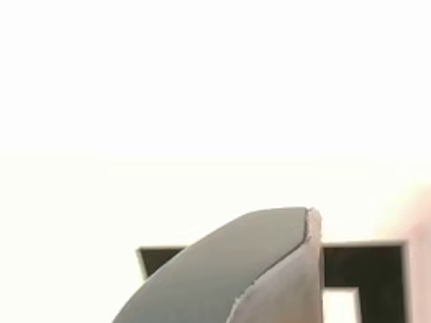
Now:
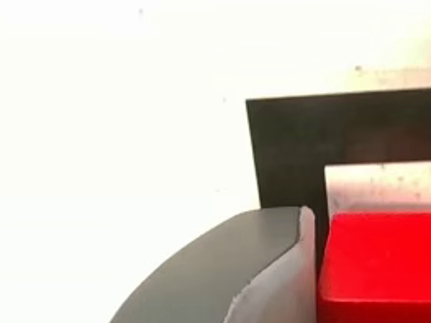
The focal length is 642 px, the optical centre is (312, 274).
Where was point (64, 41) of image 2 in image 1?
[19, 206]
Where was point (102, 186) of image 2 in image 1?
[50, 294]
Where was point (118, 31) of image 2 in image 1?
[52, 202]
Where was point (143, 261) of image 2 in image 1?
out of view
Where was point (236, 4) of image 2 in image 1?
[122, 189]
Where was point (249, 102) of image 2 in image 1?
[138, 248]
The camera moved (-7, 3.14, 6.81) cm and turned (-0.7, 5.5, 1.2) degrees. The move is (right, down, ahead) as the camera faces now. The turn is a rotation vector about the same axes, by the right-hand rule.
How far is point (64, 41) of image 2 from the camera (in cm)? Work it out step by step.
Match in image 1: (19, 206)
Lens distortion: small
Corrected for the turn = (19, 206) rotated by (0.7, -5.5, -1.2) degrees = (-61, 202)
Parallax in y = 202 − 41 = 161 px
Pixels from centre = 202 − 274 = -72 px
Depth = (focal length × move down − pixels from centre × move ahead) ÷ parallax = (642 × 3.14 − (-72) × 6.81) ÷ 161 = (2015.88 − (-490.32)) ÷ 161 = 2506.2 ÷ 161 = 15.6 cm
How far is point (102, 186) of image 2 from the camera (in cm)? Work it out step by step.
Match in image 1: (50, 294)
Lens distortion: small
Corrected for the turn = (50, 294) rotated by (0.7, -5.5, -1.2) degrees = (-25, 293)
Parallax in x = -25 − 102 = -127 px
Pixels from centre = -25 − 312 = -337 px
Depth = (focal length × move right − pixels from centre × move ahead) ÷ parallax = (642 × (-7) − (-337) × 6.81) ÷ (-127) = (-4494 − (-2294.97)) ÷ (-127) = -2199.03 ÷ (-127) = 17.3 cm
